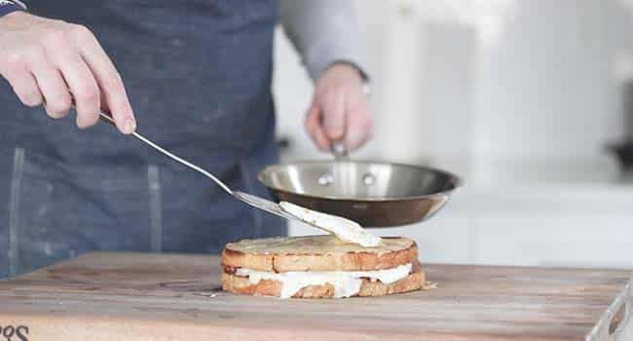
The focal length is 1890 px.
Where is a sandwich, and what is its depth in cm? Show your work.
Pixel: (321, 262)
Edge pixels: (222, 264), (419, 262)
Apparent size = √((419 − 222)² + (264 − 262)²) = 197 px
Actual size ≈ 19.3 cm
Distance = focal length × actual size ÷ apparent size = 1890 × 19.3 ÷ 197 = 185.2 cm
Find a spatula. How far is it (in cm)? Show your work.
Pixel: (238, 195)
Edge pixels: (99, 115), (317, 226)
Apparent size = √((317 − 99)² + (226 − 115)²) = 245 px
Actual size ≈ 25.2 cm
Distance = focal length × actual size ÷ apparent size = 1890 × 25.2 ÷ 245 = 194.4 cm
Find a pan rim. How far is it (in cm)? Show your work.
Pixel: (364, 162)
Edge pixels: (257, 177), (462, 185)
Apparent size = √((462 − 257)² + (185 − 177)²) = 205 px
Actual size ≈ 23.6 cm
Distance = focal length × actual size ÷ apparent size = 1890 × 23.6 ÷ 205 = 217.6 cm
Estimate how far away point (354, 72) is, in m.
2.518
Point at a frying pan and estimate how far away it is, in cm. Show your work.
Pixel: (361, 189)
Edge pixels: (258, 177), (449, 197)
Apparent size = √((449 − 258)² + (197 − 177)²) = 192 px
Actual size ≈ 22.8 cm
Distance = focal length × actual size ÷ apparent size = 1890 × 22.8 ÷ 192 = 224.4 cm
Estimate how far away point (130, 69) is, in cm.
231.4
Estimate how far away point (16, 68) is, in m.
1.784
